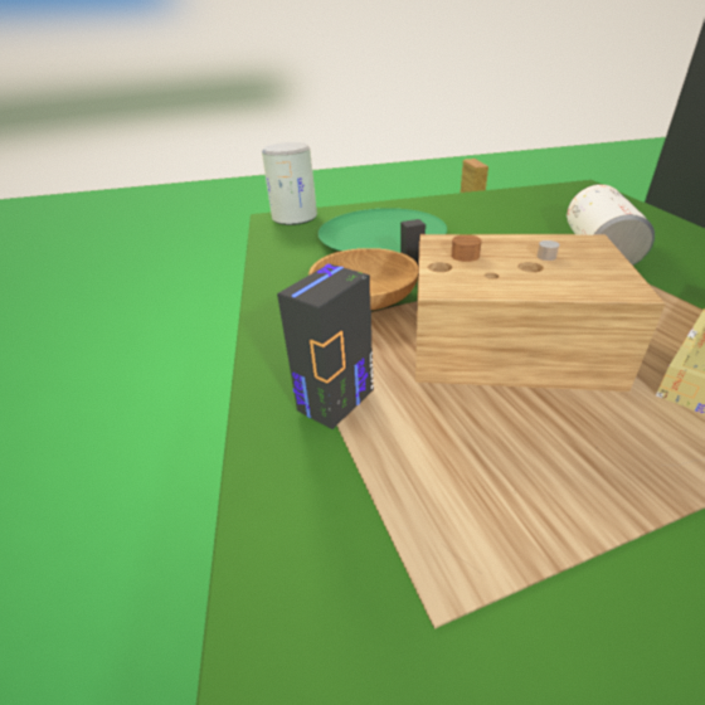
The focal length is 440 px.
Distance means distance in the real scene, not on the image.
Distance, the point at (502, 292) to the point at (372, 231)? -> Approx. 369mm.
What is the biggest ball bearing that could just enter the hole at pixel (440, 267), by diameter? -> Approx. 21mm.
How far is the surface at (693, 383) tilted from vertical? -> Approx. 0 degrees.
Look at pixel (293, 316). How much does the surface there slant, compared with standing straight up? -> Approx. 0 degrees.
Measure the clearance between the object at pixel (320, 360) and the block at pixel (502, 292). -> Approx. 36mm.
